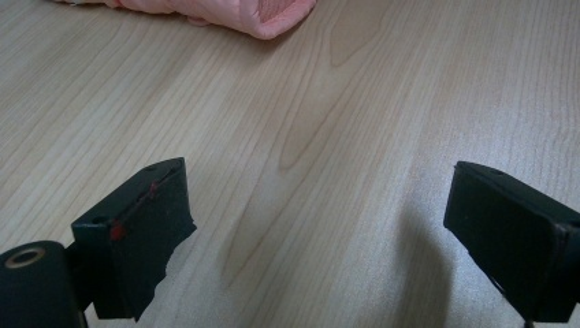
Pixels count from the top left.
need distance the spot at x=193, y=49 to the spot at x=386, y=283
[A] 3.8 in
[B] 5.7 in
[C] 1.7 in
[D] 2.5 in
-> [B] 5.7 in
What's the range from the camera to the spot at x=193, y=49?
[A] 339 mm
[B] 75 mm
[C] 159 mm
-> [C] 159 mm
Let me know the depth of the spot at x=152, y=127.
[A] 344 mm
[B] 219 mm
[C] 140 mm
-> [C] 140 mm
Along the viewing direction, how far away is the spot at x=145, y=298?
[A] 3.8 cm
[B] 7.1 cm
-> [B] 7.1 cm
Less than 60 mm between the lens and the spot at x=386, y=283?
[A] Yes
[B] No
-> [B] No
